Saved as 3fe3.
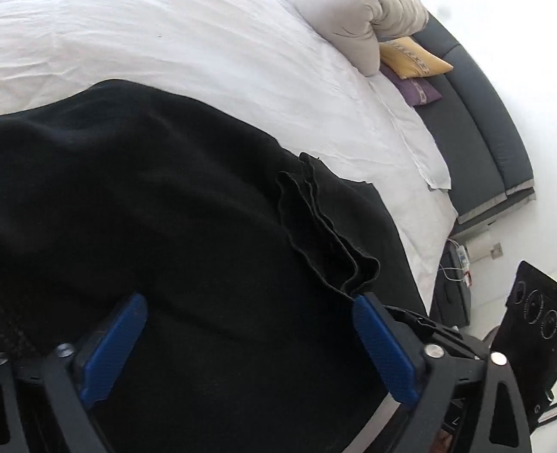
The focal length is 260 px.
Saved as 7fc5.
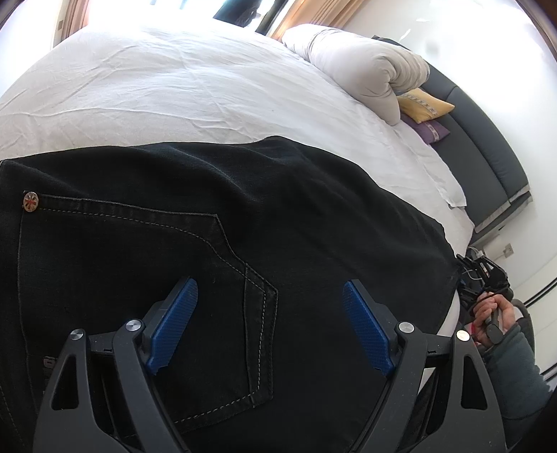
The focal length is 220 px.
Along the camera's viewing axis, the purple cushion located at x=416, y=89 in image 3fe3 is 1100mm out.
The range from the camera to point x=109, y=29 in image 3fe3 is 148mm.
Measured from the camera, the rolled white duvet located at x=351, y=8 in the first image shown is 668mm away.
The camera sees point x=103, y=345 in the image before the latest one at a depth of 65mm.
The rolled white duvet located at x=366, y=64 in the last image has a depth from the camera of 747mm.
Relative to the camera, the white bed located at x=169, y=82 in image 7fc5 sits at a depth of 228mm.
